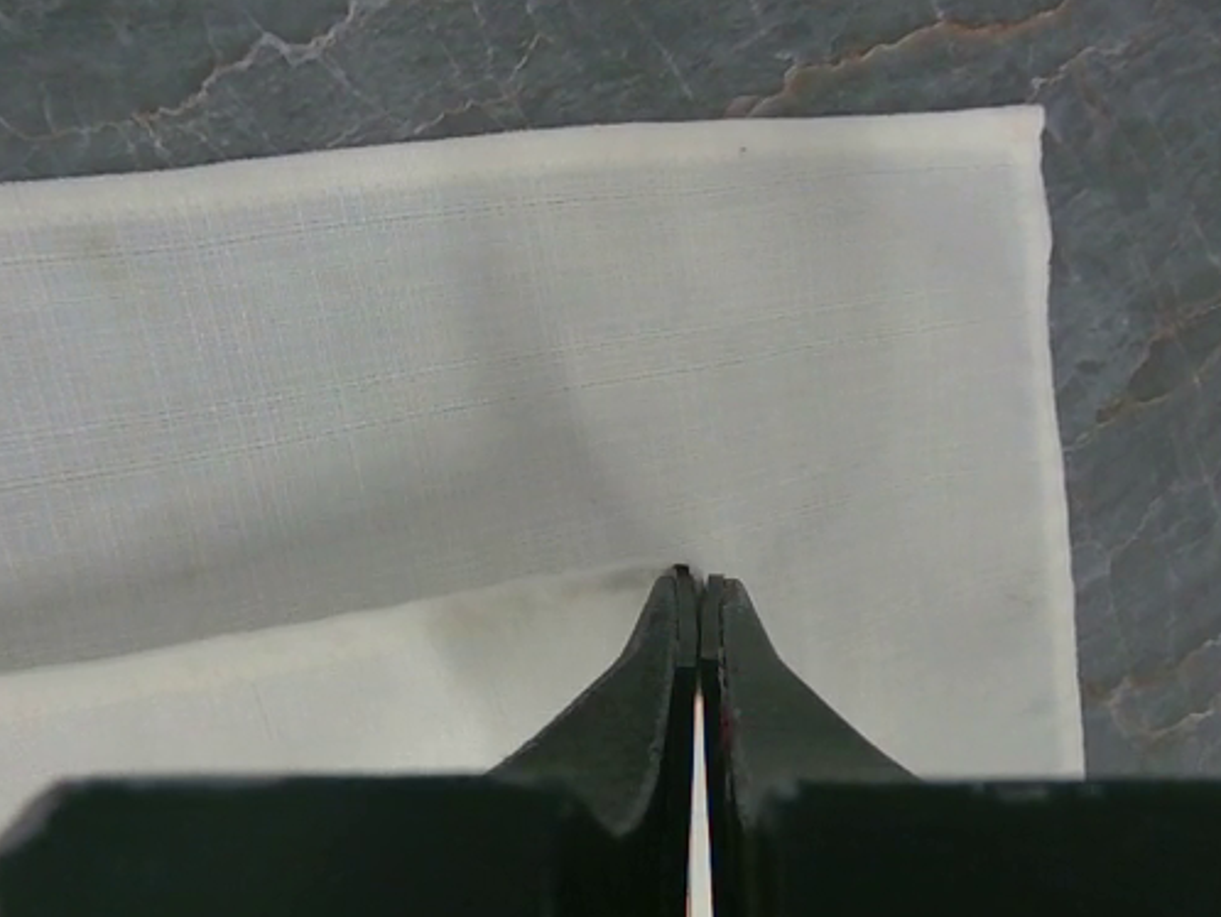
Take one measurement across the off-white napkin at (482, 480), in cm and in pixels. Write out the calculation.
Actual span ≈ 12.2 cm
Endpoints: (450, 143), (507, 741)
Apparent span = √((507 − 450)² + (741 − 143)²) = 601 px
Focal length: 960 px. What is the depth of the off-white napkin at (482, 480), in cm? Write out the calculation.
Depth = focal length × actual span ÷ apparent span = 960 × 12.2 ÷ 601 = 19.5 cm
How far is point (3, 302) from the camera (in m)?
0.160
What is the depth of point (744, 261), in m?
0.211
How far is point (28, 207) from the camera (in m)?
0.160
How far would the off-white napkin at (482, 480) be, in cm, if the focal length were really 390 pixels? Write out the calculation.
Depth = focal length × actual span ÷ apparent span = 390 × 12.2 ÷ 601 = 7.9 cm
